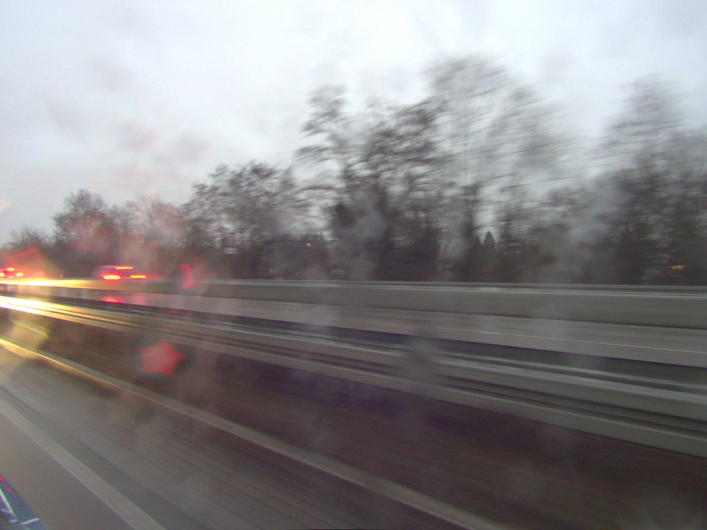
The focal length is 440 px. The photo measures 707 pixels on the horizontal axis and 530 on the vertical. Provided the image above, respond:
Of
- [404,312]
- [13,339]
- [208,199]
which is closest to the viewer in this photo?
[404,312]

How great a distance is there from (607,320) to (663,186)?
54.2 ft

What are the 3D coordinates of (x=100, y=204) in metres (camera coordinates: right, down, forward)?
(-35.93, -8.31, 61.75)

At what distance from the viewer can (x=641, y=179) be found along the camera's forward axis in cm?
1615

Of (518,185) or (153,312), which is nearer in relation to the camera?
(153,312)

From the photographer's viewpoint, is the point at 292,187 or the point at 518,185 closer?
the point at 518,185

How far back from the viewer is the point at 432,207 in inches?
992

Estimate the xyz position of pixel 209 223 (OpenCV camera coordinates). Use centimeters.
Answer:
(-1188, -335, 3605)

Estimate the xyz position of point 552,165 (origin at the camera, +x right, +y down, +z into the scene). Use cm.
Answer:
(803, -391, 1805)

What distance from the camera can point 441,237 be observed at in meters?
25.3

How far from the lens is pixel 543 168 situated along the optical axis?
68.3 ft

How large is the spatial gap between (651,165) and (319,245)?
1785cm

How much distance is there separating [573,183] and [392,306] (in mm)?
19423

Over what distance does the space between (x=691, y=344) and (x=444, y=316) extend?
1566 mm

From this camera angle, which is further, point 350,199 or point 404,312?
point 350,199

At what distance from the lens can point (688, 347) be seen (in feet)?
8.25

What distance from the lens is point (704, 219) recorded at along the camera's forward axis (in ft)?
50.9

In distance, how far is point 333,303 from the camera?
427cm

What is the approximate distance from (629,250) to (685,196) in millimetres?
2492

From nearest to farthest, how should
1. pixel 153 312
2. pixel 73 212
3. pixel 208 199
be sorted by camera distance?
pixel 153 312
pixel 208 199
pixel 73 212

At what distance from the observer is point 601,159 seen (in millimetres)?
19639

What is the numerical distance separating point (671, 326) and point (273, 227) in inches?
1178

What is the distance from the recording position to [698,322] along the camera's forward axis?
2512 mm
